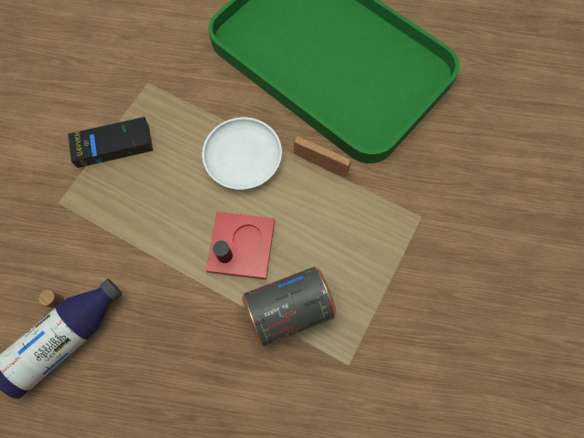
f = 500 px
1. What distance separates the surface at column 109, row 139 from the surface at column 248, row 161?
217 millimetres
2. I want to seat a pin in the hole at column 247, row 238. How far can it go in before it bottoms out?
6 millimetres
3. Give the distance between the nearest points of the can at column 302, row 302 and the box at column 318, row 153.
160 millimetres
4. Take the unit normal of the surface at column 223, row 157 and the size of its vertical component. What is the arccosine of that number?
0 deg
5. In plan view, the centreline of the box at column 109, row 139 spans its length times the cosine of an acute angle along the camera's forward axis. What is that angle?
78 deg
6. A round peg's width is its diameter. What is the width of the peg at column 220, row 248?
22 millimetres
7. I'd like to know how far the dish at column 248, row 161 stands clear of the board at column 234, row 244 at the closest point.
37 millimetres
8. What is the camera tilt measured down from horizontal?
71 deg
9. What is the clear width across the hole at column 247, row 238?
43 millimetres
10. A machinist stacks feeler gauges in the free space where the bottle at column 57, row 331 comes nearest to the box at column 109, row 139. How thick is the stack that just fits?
196 millimetres
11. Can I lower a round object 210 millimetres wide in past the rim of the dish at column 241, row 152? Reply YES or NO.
NO
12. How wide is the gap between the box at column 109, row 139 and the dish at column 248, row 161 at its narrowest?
82 millimetres
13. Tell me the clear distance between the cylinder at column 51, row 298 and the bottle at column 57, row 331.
12 millimetres
